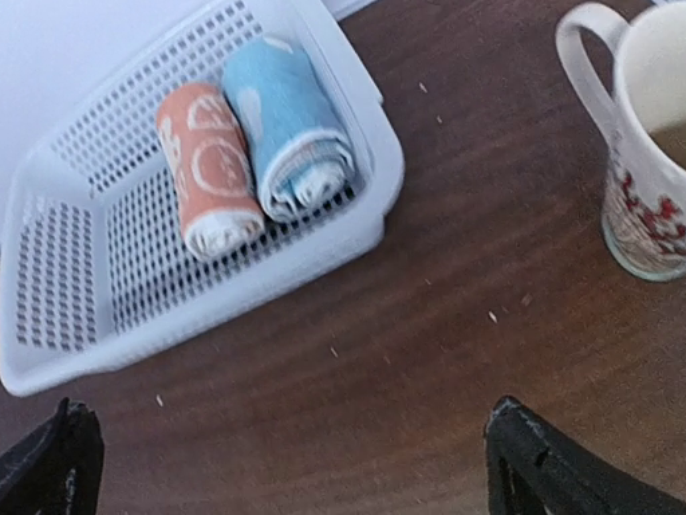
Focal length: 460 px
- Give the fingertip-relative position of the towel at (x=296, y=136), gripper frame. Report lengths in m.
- Right by 0.006 m, up by 0.002 m, forward by 0.220 m
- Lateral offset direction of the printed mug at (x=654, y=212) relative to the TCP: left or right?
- Right
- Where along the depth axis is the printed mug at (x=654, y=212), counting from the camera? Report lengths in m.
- 0.140 m
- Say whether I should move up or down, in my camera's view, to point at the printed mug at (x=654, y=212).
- Up
